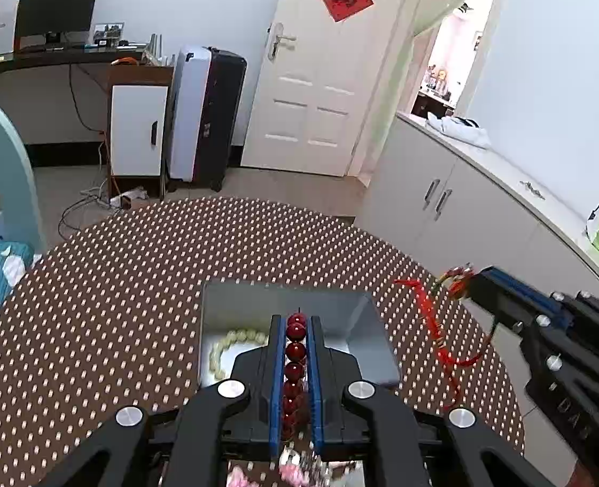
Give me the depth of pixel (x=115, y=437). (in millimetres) 51 mm from the camera.
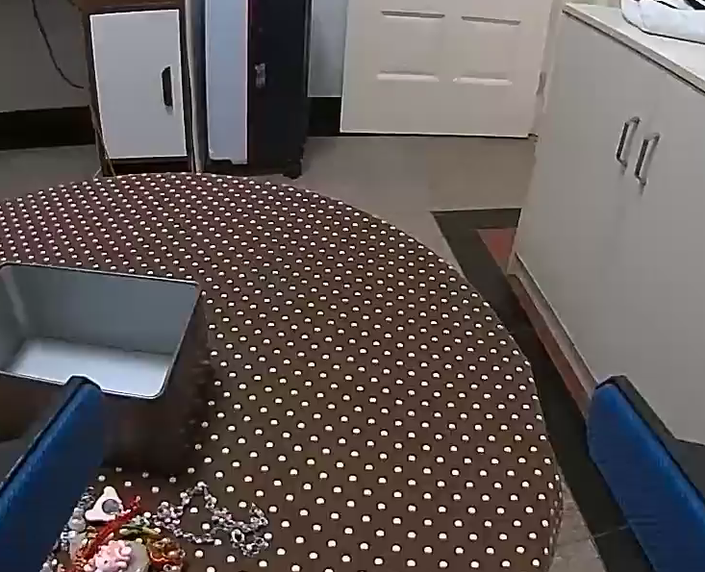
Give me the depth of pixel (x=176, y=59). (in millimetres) 1561 mm from the camera.
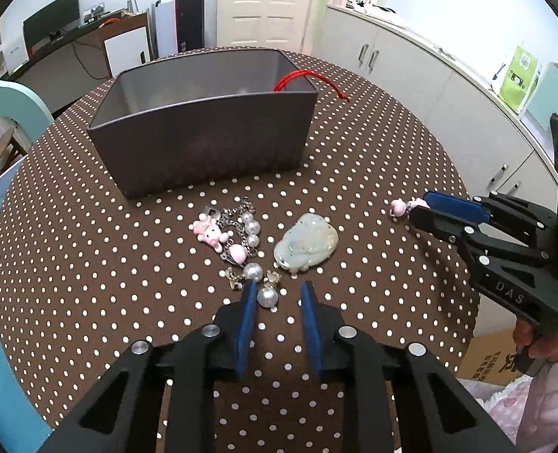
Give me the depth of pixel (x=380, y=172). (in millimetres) 195 mm from the camera.
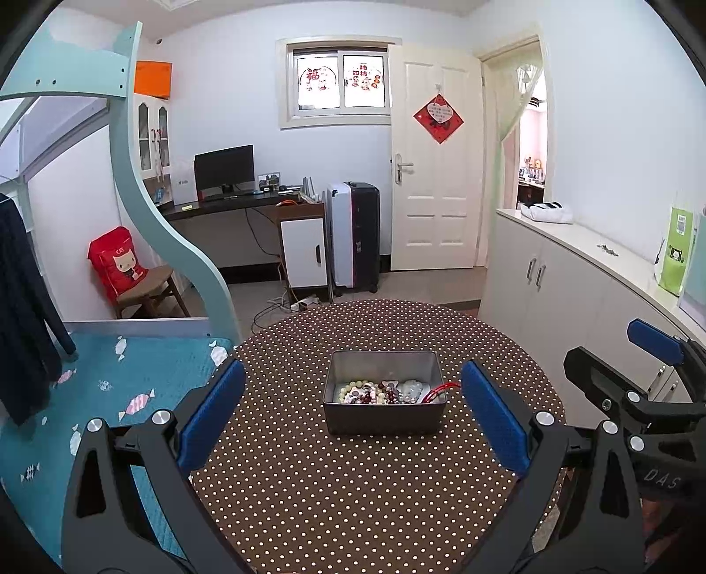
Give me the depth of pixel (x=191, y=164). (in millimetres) 1828 mm from the camera.
